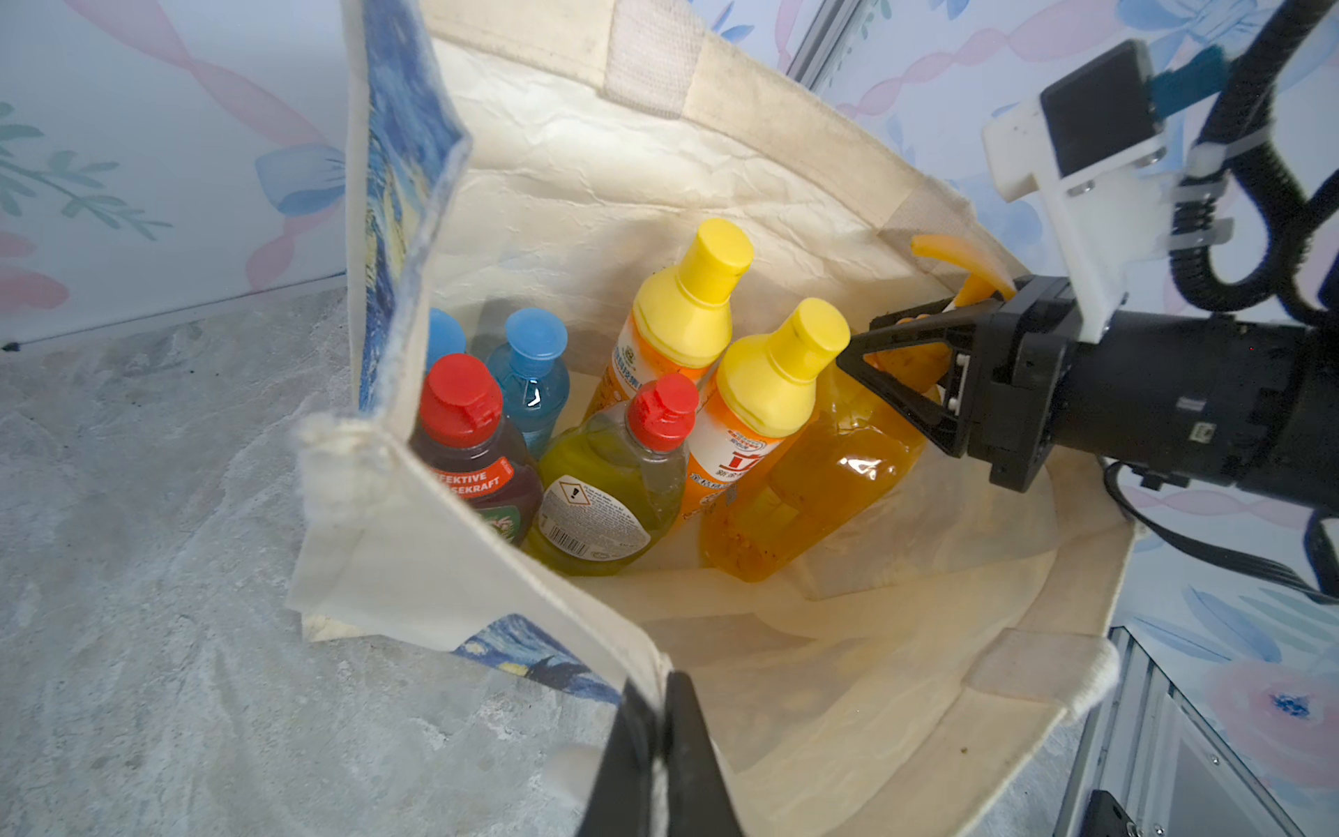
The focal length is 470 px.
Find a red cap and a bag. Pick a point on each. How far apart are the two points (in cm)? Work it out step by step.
Red cap: pixel (662, 411), depth ≈ 20.5 cm
Bag: pixel (690, 129), depth ≈ 21.3 cm
Difference across the image ≈ 12.1 cm
Depth difference = 21.3 − 20.5 = 0.8 cm
Distance = √(difference across the image² + depth difference²) = √(12.1² + 0.8²) = 12.1 cm
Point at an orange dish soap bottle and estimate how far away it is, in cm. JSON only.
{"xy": [858, 448], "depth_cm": 26.2}
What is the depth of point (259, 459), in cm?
31.5
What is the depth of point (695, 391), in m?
0.21
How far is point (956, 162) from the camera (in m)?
0.53
